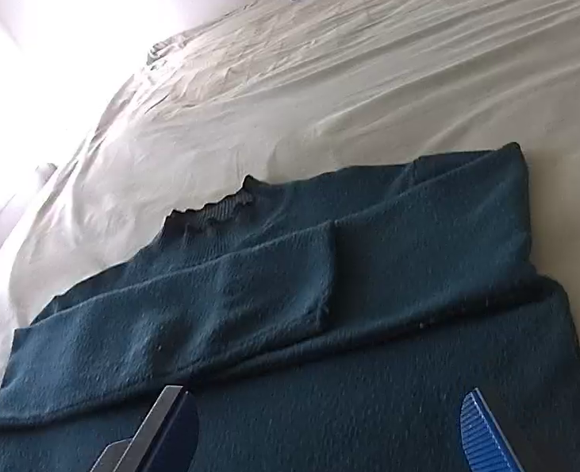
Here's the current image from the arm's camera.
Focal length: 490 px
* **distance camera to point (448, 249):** 272 mm.
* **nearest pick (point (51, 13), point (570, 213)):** Point (570, 213).
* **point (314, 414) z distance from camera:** 229 mm.
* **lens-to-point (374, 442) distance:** 203 mm.
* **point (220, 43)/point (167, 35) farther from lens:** Point (167, 35).
